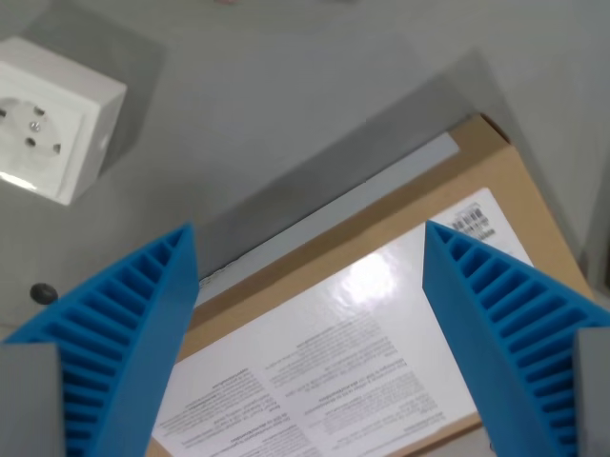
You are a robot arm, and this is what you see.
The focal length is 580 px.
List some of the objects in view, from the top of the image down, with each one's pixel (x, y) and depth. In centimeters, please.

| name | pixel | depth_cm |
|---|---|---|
| white power socket | [58, 115] | 28.0 |
| brown cardboard box | [485, 158] | 28.2 |

